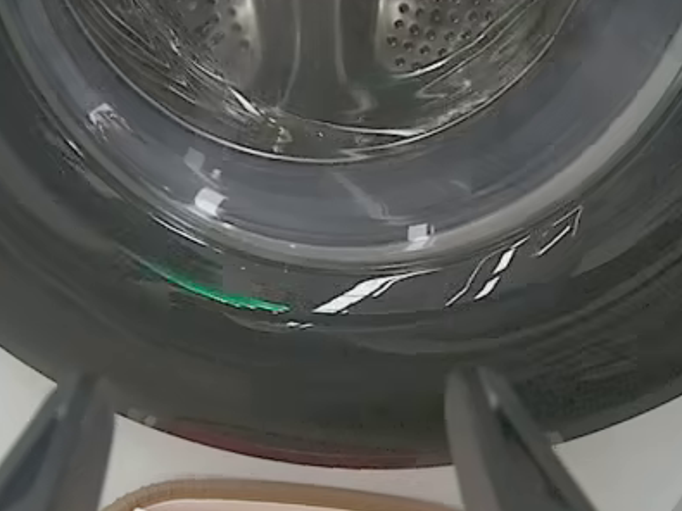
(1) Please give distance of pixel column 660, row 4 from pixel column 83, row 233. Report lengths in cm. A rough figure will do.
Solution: 29 cm
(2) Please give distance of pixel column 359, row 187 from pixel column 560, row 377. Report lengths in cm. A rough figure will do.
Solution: 14 cm
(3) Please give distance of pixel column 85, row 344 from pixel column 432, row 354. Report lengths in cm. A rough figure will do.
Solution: 18 cm
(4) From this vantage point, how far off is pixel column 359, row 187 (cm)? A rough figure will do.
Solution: 45 cm
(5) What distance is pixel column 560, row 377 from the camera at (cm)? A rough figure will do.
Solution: 42 cm
